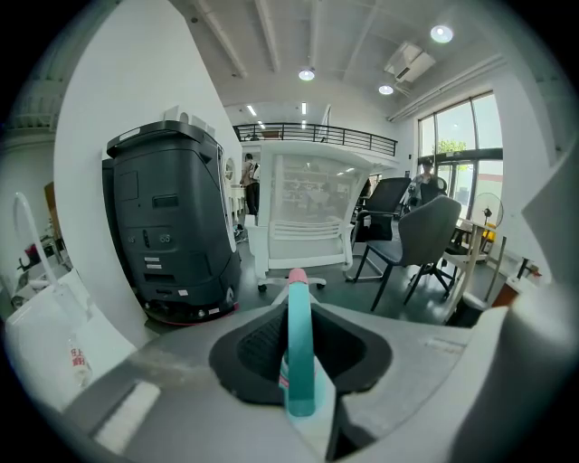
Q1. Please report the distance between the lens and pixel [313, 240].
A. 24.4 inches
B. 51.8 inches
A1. A. 24.4 inches

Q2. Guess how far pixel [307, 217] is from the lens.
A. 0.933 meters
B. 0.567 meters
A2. B. 0.567 meters

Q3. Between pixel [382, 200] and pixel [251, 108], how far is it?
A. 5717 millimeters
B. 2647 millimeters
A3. A. 5717 millimeters

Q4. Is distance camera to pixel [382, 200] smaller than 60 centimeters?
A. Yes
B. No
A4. B. No

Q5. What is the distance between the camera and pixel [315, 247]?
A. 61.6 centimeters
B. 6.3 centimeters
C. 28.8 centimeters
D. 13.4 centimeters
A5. A. 61.6 centimeters

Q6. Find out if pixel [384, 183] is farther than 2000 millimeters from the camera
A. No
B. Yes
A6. A. No

